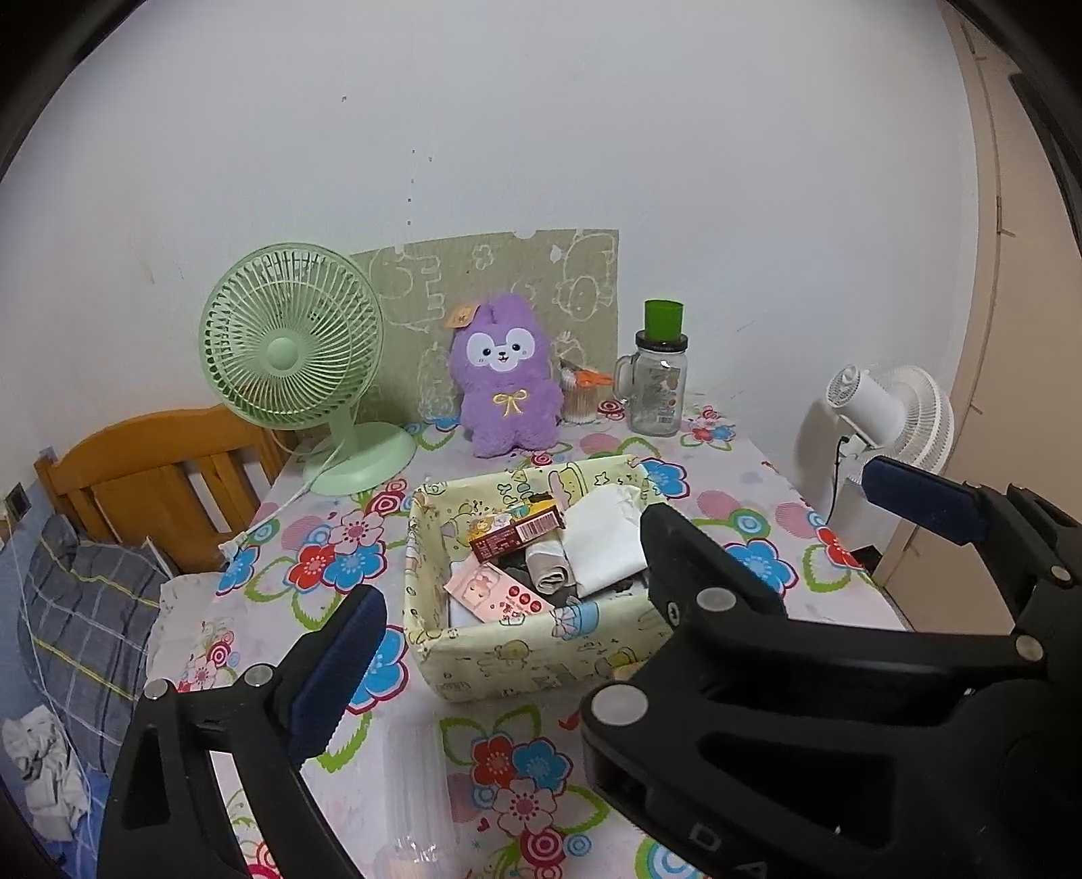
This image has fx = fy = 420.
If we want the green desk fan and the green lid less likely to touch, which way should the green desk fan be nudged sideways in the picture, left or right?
left

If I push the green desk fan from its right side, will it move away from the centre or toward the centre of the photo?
away from the centre

